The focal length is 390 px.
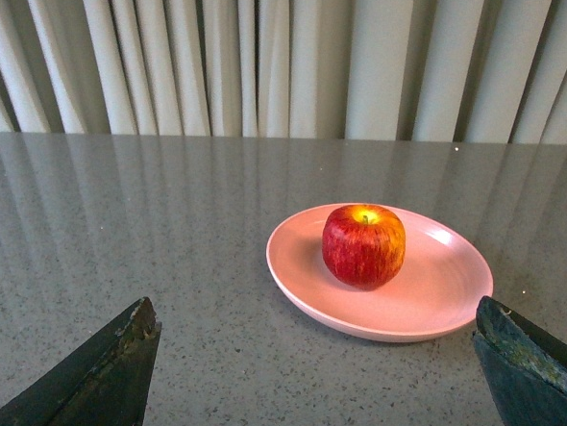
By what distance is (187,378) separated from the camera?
0.840 feet

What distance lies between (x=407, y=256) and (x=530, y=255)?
0.142 meters

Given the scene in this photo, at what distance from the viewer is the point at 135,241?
40.7 centimetres

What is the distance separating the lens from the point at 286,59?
0.657 meters

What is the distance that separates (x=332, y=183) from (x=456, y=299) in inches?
10.86

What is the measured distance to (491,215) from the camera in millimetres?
483

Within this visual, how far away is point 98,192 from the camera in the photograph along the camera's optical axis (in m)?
0.511

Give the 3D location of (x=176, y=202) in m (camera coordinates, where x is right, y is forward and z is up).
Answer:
(-0.138, 0.491, 0.013)

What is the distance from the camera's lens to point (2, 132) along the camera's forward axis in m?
0.735

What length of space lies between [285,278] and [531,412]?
0.847ft

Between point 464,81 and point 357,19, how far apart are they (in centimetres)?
21.8

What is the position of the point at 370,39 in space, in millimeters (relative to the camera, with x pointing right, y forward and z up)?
(145, 647, 288)

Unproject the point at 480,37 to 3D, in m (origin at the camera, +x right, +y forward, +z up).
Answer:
(0.335, 0.661, 0.298)

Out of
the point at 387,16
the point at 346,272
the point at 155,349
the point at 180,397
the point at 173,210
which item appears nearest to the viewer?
the point at 155,349

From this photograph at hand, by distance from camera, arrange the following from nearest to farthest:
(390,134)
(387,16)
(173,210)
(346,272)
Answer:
(346,272) → (173,210) → (387,16) → (390,134)

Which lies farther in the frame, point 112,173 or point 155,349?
point 112,173

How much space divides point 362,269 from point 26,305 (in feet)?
0.927

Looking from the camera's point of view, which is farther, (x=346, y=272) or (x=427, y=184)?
(x=427, y=184)

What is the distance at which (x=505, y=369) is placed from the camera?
87mm

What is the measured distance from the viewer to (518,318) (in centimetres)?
8.7

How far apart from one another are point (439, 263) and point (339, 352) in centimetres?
14.5

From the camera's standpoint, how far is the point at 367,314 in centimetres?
31.2

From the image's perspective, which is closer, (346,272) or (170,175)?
(346,272)
